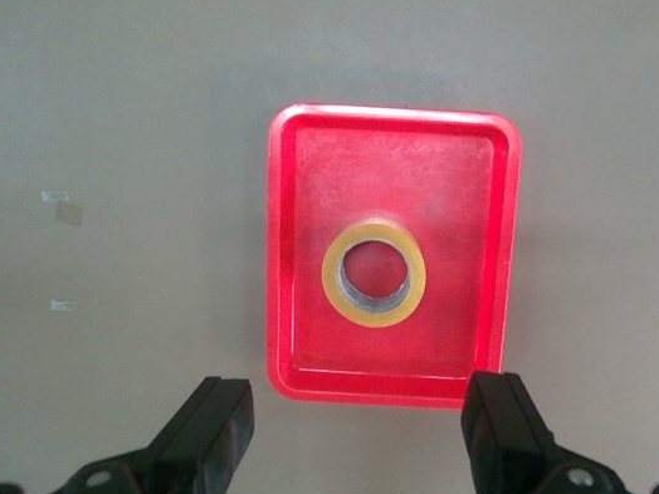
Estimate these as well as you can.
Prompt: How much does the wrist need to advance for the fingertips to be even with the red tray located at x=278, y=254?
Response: Around 370mm to go.

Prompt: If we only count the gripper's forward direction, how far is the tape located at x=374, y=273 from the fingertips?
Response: 396mm.

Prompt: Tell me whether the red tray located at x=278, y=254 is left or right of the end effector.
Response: Going by the photo, left.

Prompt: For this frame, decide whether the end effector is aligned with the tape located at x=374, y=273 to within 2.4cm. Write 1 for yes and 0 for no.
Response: 0

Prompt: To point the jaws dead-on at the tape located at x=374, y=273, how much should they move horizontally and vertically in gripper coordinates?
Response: Move 7mm to the left and 35mm down.

